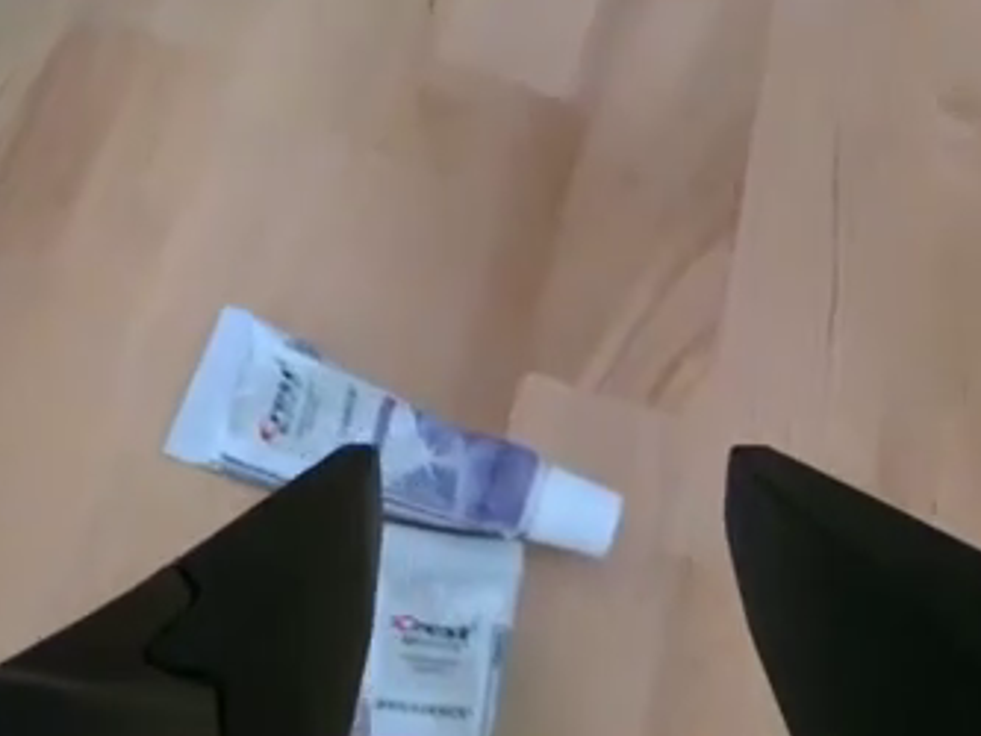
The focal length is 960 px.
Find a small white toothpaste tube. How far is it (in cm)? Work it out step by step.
Pixel: (272, 410)
Edge pixels: (193, 377), (603, 555)
Size in the image = √((603 − 193)² + (555 − 377)²) = 447 px
Physical size ≈ 10.1 cm
Depth = focal length × physical size / size in the image = 960 × 10.1 / 447 = 21.7 cm
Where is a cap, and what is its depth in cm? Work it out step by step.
Pixel: (572, 525)
Edge pixels: (535, 501), (618, 522)
Size in the image = √((618 − 535)² + (522 − 501)²) = 86 px
Physical size ≈ 1.9 cm
Depth = focal length × physical size / size in the image = 960 × 1.9 / 86 = 21.2 cm
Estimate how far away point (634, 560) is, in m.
0.222
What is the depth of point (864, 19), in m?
0.288
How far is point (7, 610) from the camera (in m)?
0.201
